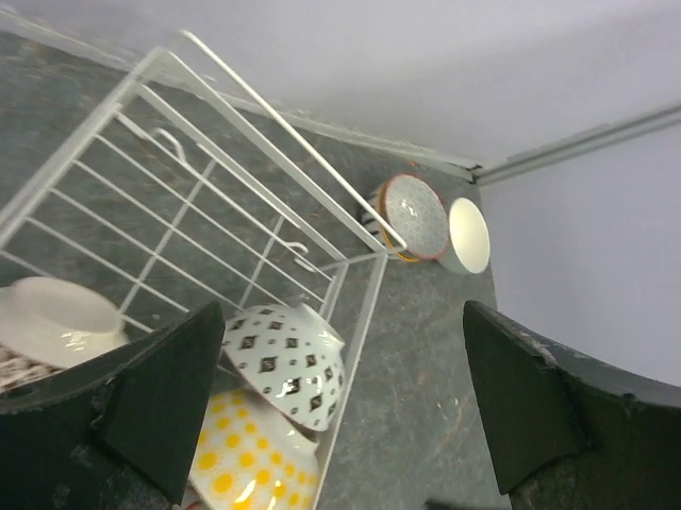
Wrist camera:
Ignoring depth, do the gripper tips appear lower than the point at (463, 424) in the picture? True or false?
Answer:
False
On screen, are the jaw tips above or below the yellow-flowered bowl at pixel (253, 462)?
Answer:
Above
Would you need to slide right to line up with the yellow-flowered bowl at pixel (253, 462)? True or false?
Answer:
False
